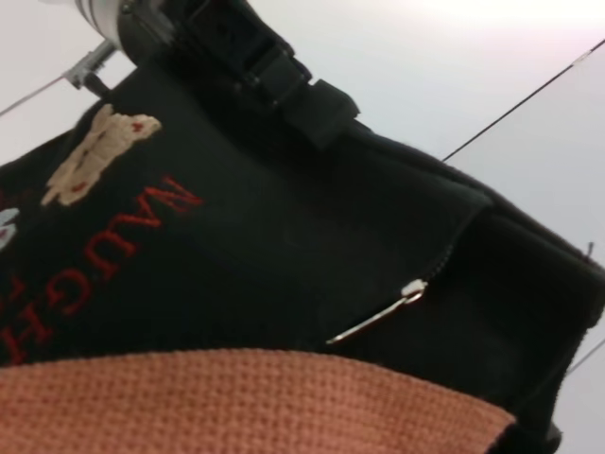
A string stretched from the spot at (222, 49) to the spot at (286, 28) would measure 0.61 m.
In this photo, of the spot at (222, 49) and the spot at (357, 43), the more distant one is the spot at (357, 43).
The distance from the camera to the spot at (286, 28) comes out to 0.74 m.
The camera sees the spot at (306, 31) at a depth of 0.74 m.
